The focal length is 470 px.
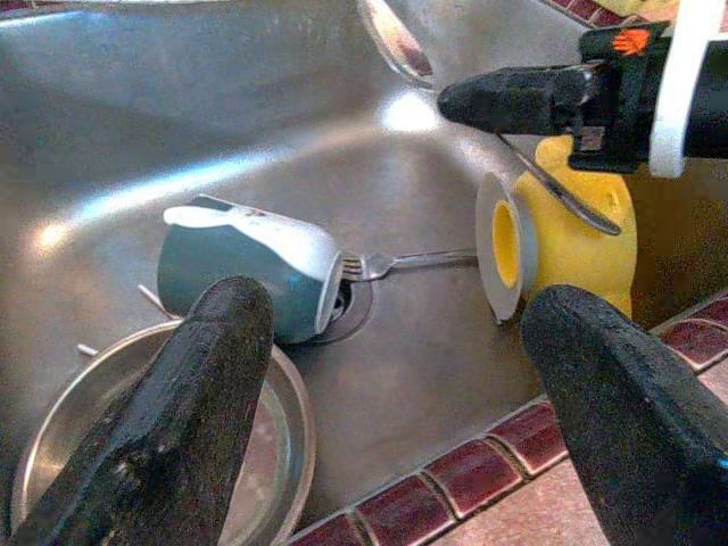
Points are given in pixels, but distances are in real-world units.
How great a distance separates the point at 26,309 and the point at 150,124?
0.147 metres

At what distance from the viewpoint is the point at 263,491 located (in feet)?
0.759

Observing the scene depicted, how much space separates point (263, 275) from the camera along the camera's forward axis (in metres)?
0.254

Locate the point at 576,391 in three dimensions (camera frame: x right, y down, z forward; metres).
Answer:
(0.038, 0.022, 0.083)

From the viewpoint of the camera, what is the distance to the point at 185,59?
30.9 cm

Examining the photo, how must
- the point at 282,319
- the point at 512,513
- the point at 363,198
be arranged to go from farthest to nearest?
1. the point at 363,198
2. the point at 282,319
3. the point at 512,513

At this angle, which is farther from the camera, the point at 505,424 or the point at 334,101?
the point at 334,101

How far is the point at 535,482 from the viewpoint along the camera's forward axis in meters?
0.105

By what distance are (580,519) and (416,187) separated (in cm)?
31.4

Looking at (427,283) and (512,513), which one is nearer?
(512,513)

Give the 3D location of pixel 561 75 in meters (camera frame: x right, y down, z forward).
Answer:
(0.075, -0.075, 0.176)

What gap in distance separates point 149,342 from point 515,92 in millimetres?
227

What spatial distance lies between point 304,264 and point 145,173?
0.555ft

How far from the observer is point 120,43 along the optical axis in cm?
28.4

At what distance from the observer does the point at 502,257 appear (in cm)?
28.4

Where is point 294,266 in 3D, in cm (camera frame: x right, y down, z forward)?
(-4.1, -0.2, 25.6)

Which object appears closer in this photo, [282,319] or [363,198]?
[282,319]

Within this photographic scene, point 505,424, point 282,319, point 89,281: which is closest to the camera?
point 505,424

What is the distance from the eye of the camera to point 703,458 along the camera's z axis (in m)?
0.056

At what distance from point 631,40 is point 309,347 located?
23.3cm

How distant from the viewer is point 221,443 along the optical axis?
0.073 metres

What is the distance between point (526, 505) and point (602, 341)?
0.157ft

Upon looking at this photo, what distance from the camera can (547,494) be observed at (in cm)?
10.3
